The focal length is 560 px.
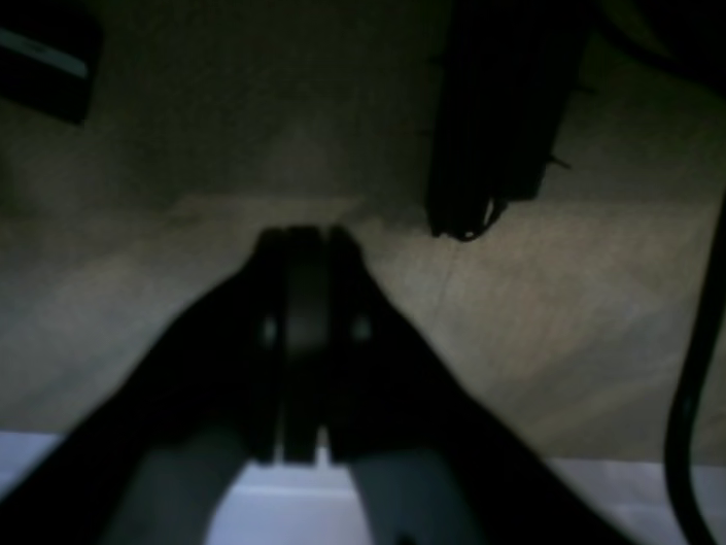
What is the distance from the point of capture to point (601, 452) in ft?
3.841

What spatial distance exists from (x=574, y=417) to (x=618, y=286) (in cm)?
33.0

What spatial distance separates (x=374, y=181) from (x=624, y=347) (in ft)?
1.747

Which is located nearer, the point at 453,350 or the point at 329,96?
the point at 329,96

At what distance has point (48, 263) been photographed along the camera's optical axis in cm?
76.8

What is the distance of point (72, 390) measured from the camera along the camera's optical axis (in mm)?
972

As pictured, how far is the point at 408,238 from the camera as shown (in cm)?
77.1

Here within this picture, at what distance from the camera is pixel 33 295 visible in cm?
80.8

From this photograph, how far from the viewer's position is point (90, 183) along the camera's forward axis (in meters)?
0.683

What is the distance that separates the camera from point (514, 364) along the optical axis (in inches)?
38.14

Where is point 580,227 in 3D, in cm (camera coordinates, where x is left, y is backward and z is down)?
(-28.3, -78.8, -5.9)

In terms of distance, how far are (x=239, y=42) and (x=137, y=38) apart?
107 mm

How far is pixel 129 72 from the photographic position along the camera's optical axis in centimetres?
59.5

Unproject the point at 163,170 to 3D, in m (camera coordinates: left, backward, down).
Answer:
(0.250, -0.678, -0.127)

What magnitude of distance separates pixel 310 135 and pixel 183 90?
0.151 meters

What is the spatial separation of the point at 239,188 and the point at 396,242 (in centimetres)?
22.4

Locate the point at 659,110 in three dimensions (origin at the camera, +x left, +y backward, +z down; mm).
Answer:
(-328, -682, -181)

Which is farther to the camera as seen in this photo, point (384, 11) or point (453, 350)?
point (453, 350)

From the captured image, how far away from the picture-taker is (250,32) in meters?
0.577

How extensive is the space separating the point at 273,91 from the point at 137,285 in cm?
37.0
